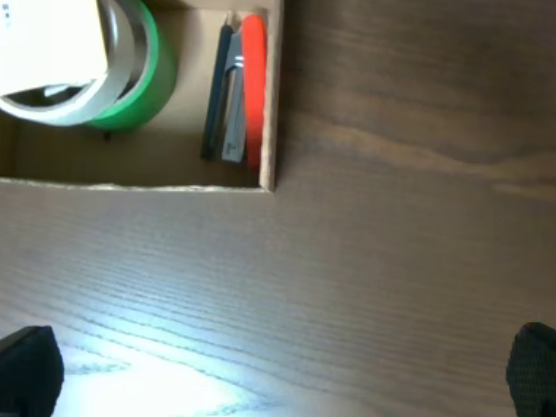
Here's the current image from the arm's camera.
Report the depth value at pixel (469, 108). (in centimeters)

33.5 cm

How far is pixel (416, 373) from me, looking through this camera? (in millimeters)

338 mm

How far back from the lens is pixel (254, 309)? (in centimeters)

34.0 cm

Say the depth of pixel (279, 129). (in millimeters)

337 mm

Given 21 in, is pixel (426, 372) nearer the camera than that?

yes

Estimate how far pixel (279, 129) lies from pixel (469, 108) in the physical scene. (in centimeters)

13.7 cm

